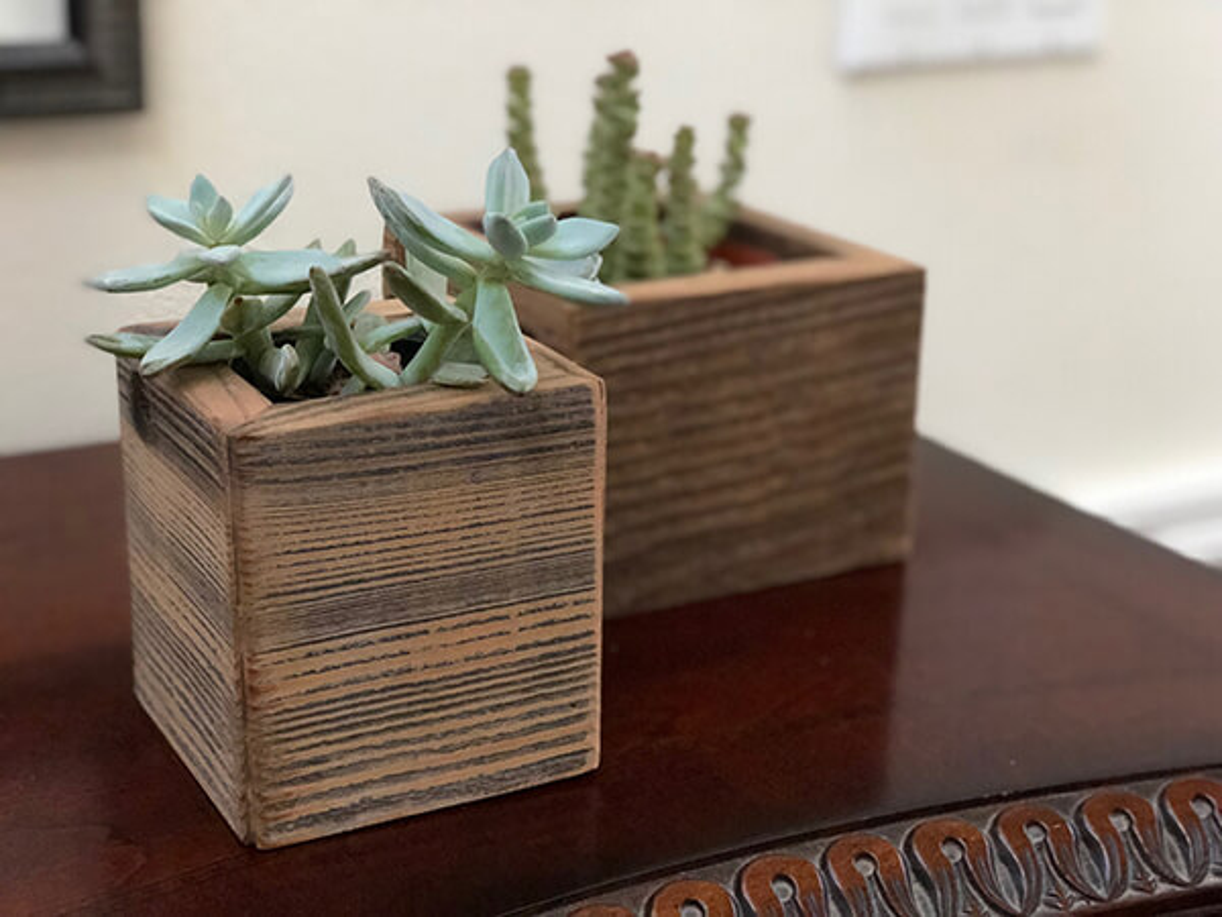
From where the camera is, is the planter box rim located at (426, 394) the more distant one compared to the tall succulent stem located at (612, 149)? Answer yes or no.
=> No.
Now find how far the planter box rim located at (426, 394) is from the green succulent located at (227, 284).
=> Around 1.9 inches.
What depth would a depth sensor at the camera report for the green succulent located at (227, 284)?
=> Around 22.2 inches.
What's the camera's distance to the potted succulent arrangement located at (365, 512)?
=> Around 22.1 inches.
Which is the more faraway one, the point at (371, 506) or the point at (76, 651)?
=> The point at (76, 651).
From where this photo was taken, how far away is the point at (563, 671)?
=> Around 23.5 inches.
